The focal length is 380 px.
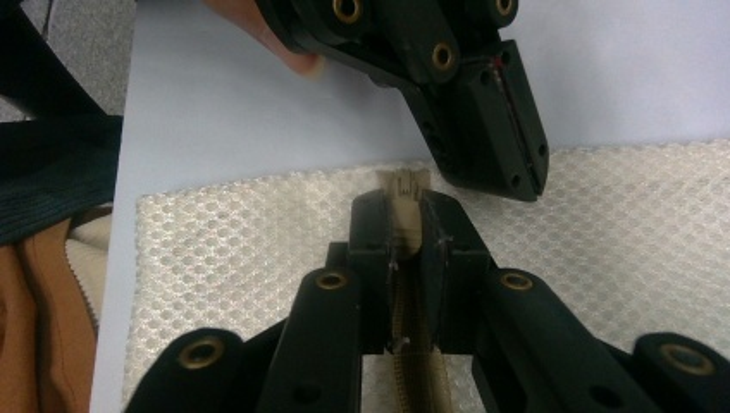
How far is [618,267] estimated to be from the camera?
107 millimetres

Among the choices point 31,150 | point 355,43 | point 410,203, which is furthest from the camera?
point 31,150

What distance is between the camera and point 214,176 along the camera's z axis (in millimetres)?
125

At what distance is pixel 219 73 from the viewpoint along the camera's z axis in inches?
5.38

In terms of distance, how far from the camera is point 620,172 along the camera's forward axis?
0.113 meters

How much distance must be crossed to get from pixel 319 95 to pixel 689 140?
12.4cm

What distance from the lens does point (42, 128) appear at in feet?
0.928

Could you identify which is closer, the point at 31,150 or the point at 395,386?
the point at 395,386

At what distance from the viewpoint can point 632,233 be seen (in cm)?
10.9

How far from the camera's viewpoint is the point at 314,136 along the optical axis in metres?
0.128

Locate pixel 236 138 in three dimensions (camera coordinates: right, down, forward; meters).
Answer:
(-0.044, -0.023, 0.129)

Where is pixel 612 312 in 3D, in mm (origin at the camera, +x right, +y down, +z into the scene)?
(69, 30, 104)

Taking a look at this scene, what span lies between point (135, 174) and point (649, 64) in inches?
7.16

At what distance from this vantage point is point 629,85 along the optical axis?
0.420ft

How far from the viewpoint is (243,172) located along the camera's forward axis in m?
0.125

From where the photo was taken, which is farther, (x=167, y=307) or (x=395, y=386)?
(x=167, y=307)

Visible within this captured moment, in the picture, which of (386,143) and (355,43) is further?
(386,143)

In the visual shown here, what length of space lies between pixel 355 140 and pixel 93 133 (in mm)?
293

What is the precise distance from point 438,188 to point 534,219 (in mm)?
34

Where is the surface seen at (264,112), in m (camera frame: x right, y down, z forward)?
(-0.035, -0.033, 0.131)

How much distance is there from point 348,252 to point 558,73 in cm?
10.7

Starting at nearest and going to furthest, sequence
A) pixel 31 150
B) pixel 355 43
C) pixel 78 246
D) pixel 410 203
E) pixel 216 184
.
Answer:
1. pixel 355 43
2. pixel 410 203
3. pixel 216 184
4. pixel 78 246
5. pixel 31 150

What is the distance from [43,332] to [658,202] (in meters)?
0.252
